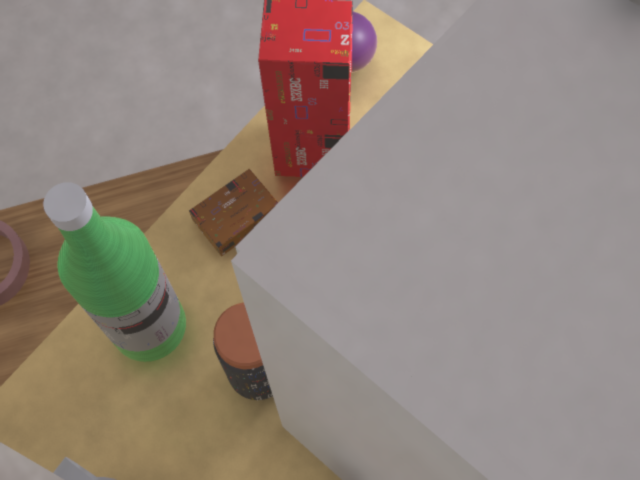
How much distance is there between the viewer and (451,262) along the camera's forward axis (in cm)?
45.2

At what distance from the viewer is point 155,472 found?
0.863 m

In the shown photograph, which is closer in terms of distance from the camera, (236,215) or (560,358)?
(560,358)

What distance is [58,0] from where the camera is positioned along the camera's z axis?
80.50 inches

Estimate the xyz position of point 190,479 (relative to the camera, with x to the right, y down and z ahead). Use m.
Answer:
(-0.122, 0.225, 0.860)

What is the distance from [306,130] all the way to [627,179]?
45.0 cm

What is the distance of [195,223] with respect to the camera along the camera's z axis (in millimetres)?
952

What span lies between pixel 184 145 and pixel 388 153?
1.472 meters

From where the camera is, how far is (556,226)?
0.458 metres

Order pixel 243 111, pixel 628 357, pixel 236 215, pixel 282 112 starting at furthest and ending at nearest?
pixel 243 111 > pixel 236 215 > pixel 282 112 > pixel 628 357

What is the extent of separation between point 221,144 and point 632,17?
1.452 metres

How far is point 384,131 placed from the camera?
0.480m

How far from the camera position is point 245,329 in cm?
77.4

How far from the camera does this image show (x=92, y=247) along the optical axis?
0.681m

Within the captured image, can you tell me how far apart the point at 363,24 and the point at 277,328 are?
54.8cm

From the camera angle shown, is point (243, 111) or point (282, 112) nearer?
point (282, 112)

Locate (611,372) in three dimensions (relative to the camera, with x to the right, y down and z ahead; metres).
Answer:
(0.137, 0.062, 0.430)
